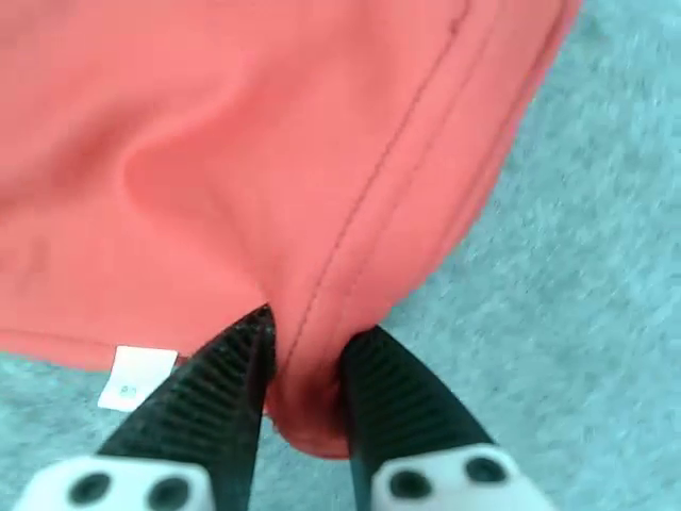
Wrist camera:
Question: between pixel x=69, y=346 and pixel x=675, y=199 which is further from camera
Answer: pixel x=675, y=199

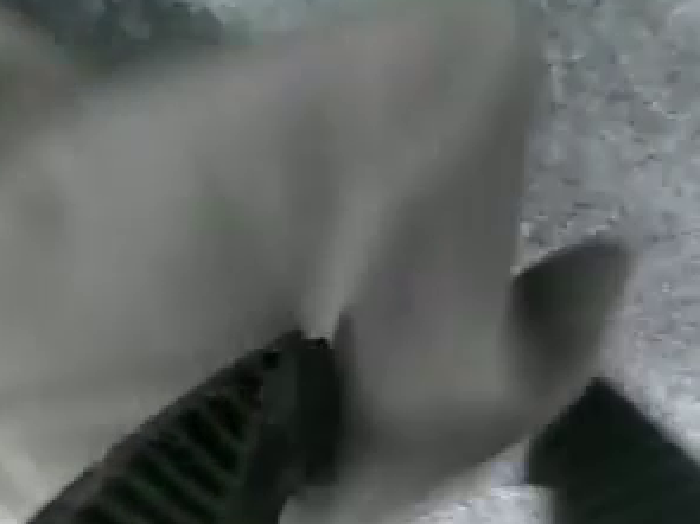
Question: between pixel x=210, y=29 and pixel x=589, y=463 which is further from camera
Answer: pixel x=210, y=29

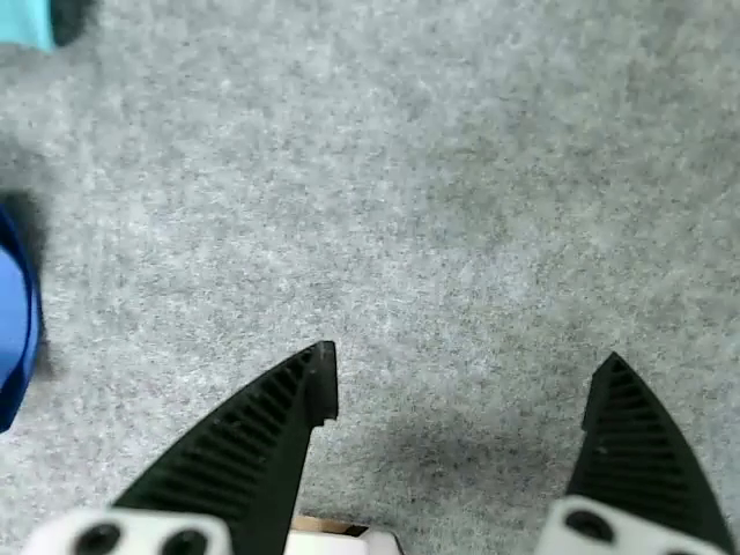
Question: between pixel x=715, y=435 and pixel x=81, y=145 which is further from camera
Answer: pixel x=715, y=435

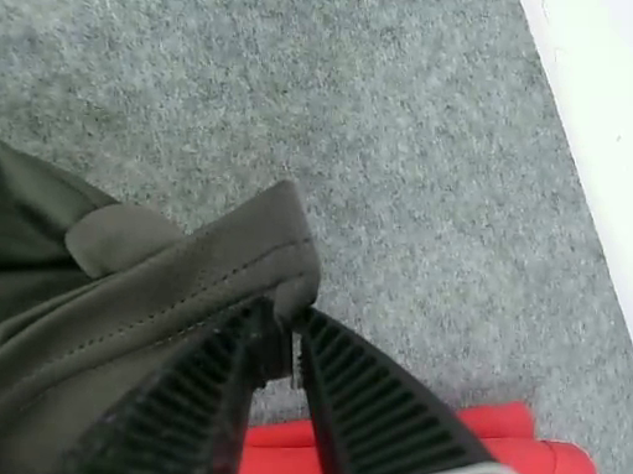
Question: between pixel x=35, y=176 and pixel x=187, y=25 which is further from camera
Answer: pixel x=187, y=25

